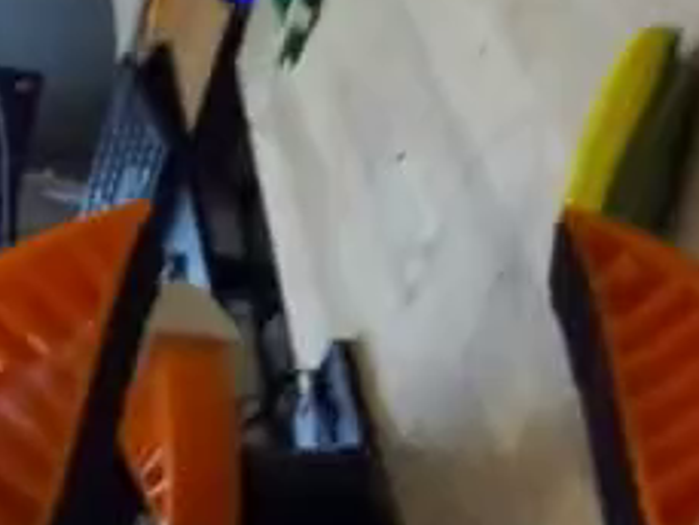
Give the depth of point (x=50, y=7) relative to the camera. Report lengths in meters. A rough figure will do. 3.58
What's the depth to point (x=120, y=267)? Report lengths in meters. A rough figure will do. 0.18
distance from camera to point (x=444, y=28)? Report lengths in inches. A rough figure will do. 23
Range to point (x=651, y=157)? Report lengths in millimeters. 370
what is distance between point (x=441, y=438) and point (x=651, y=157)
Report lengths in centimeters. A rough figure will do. 19
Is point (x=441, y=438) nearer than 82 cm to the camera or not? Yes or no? Yes.
